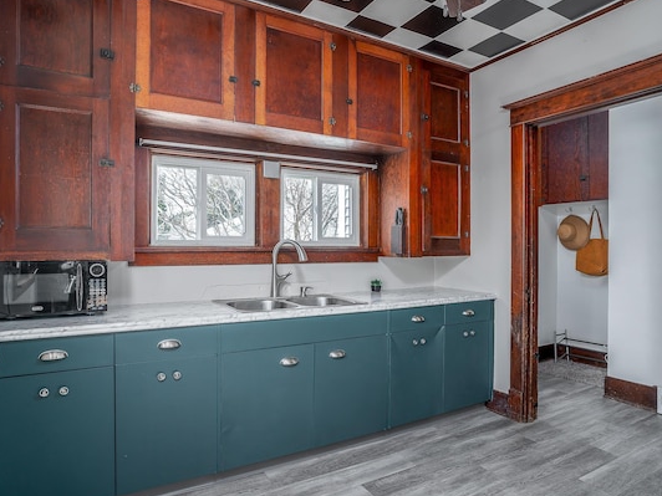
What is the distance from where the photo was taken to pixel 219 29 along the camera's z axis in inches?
93.4

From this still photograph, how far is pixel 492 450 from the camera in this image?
2.61 metres

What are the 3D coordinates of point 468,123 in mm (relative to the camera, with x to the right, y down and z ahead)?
(1108, -1002, 3447)

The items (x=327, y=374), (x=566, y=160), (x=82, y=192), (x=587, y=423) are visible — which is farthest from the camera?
(x=566, y=160)

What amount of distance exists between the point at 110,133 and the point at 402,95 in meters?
1.94

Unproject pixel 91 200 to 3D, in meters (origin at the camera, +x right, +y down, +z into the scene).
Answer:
(-1.16, -0.23, 2.05)

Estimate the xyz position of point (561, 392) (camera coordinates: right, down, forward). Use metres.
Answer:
(1.99, 1.25, 3.69)

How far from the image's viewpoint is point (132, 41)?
215 cm

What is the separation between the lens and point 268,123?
2.53 meters

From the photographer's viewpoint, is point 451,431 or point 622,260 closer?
point 451,431

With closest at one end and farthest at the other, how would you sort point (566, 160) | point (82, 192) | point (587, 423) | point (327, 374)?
point (82, 192) → point (327, 374) → point (587, 423) → point (566, 160)

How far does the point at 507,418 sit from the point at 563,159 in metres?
2.79

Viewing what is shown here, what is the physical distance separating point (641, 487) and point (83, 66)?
351 cm

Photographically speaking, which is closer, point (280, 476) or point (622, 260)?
point (280, 476)

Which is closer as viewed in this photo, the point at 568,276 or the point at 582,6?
the point at 582,6

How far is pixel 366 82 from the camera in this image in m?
2.89

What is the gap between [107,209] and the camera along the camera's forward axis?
209cm

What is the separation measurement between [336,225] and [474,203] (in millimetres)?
1127

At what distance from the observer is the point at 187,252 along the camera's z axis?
266cm

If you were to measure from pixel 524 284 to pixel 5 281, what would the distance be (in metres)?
3.05

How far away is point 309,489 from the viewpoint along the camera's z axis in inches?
85.5

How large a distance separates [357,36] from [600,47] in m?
1.49

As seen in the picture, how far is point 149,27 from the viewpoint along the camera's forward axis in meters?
2.19
